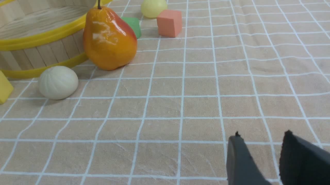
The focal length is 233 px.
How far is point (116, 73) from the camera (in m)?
0.377
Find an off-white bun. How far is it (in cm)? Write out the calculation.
Position in the image: (58, 82)
Endpoints: (58, 65), (58, 99)
Size in the image = 99 − 65 = 34 px
Actual size ≈ 4.9 cm
Distance = focal length × actual size / size in the image = 233 × 4.9 / 34 = 33.6 cm
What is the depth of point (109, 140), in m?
0.280
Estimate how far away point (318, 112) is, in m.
0.280
